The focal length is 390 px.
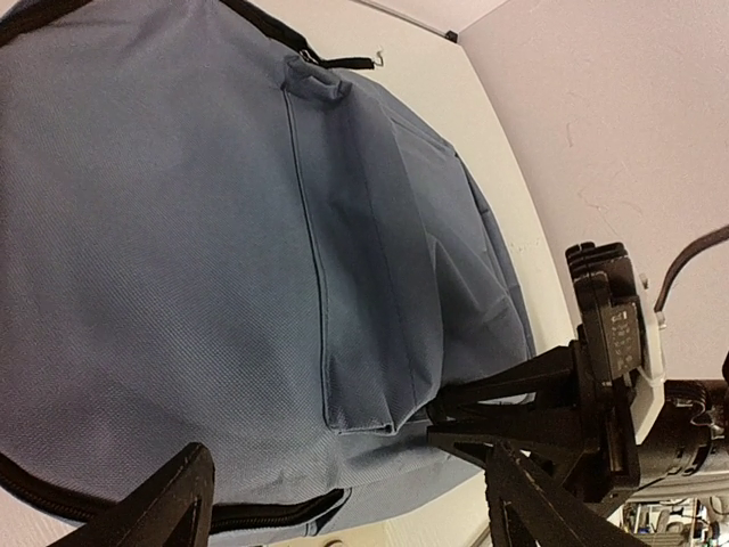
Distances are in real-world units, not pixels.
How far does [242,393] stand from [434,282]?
0.333ft

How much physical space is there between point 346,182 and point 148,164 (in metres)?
0.108

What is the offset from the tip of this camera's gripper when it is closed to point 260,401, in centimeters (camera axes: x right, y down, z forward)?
(-3.8, 0.2, 5.1)

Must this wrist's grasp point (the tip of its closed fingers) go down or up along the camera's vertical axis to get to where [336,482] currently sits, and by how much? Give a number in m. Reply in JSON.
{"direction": "down", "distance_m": 0.041}

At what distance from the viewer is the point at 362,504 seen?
0.184 metres

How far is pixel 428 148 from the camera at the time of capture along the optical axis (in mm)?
307

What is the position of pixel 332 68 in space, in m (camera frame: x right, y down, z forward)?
(-0.017, -0.146, 0.261)

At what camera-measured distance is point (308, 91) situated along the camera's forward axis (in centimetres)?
24.4

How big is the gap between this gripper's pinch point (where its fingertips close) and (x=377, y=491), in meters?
0.120

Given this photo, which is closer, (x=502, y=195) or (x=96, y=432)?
(x=96, y=432)

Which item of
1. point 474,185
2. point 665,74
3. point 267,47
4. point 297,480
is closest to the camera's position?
point 297,480

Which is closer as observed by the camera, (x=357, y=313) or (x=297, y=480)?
(x=297, y=480)

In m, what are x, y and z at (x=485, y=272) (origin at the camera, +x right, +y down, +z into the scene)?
(0.091, 0.004, 0.261)

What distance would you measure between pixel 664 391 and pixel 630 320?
0.096 m

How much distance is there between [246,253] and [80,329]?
0.079 m

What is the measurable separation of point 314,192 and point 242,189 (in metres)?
0.044

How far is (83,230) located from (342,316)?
120 millimetres

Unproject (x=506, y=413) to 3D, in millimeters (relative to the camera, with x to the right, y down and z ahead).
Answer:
(77, 75, 178)

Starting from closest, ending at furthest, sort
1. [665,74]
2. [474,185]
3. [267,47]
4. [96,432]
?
1. [96,432]
2. [267,47]
3. [474,185]
4. [665,74]

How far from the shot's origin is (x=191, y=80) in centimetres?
18.5

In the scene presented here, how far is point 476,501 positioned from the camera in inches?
14.05

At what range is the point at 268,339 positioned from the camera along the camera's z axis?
157 millimetres

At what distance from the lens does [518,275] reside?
540 millimetres

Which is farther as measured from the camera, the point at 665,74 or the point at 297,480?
the point at 665,74

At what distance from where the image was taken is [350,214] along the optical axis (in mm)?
206

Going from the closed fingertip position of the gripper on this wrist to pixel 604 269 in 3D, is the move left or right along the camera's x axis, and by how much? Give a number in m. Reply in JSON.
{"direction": "right", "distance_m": 0.087}

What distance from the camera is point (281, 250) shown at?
179 millimetres
